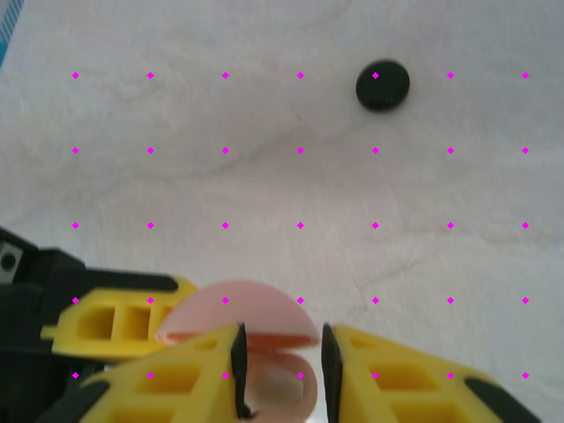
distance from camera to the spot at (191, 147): 15.8 inches.
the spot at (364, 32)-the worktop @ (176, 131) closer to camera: The spot at (364, 32).
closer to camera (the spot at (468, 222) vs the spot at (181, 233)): The spot at (468, 222).
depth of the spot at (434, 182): 12.2 inches.
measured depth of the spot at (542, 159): 11.2 inches.
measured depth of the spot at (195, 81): 16.4 inches.
